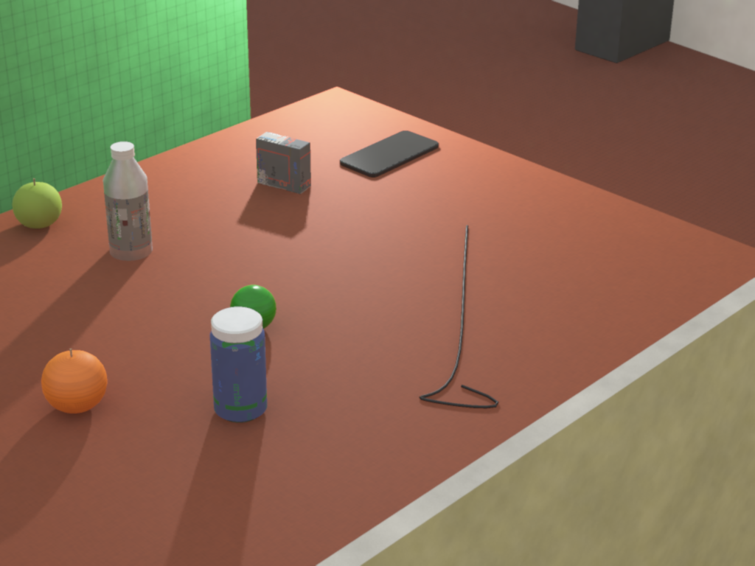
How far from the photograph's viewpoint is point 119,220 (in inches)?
76.39

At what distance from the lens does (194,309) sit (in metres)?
1.860

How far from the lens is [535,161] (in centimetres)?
369.9

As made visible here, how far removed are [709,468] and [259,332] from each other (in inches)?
21.26

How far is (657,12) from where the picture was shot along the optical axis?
14.259ft

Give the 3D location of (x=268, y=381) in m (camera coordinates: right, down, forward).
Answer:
(-0.129, 0.116, 1.720)

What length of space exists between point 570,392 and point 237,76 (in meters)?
1.185

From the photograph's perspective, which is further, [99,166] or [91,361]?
[99,166]

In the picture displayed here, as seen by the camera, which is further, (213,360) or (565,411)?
(213,360)

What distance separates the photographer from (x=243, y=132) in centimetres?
233.9

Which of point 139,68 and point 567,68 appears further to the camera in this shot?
point 567,68

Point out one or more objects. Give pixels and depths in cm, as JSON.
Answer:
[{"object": "phone", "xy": [388, 153], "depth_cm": 225.3}, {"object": "box", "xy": [283, 162], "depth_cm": 213.7}]

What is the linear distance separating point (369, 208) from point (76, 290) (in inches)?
17.65

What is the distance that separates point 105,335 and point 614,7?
9.044ft

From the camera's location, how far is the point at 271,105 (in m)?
3.997

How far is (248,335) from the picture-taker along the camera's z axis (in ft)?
5.219

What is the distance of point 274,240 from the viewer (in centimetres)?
202.3

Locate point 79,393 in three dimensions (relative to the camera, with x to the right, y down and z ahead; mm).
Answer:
(-330, 123, 1624)
